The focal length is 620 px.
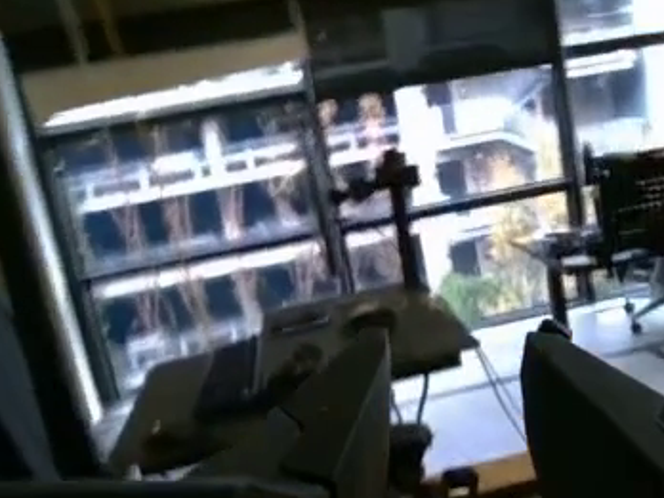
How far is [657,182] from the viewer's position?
92.34 inches

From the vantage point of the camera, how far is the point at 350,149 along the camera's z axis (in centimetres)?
341.9

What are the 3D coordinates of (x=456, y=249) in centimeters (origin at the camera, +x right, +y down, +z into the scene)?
(72.4, -0.1, 349.9)

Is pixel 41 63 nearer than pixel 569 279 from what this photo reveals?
No

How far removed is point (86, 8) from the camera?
3.315 metres

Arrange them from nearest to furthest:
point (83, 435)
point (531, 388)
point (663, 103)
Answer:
point (531, 388) < point (83, 435) < point (663, 103)

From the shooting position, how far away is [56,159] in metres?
3.519

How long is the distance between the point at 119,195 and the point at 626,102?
2886mm

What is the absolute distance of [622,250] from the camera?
2385 millimetres

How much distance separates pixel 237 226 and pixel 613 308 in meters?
2.283

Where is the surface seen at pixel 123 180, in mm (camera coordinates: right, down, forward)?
(-1136, -379, 3530)

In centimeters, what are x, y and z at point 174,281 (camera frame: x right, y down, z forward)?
(-87.9, 18.3, 361.5)

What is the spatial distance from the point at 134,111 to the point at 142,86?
14.0cm

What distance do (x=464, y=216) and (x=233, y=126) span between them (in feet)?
4.507

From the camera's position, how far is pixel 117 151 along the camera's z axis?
11.484 ft

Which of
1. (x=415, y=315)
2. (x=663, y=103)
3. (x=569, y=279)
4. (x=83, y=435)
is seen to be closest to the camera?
(x=83, y=435)

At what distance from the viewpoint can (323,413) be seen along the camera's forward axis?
7.2cm

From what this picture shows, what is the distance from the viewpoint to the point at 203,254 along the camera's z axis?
3.576 m

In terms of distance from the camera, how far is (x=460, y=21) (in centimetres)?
325.2

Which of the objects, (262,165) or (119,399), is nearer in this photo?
(262,165)

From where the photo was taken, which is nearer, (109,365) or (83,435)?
(83,435)

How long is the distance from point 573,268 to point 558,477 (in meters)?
2.468

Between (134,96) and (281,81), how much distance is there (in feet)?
2.596
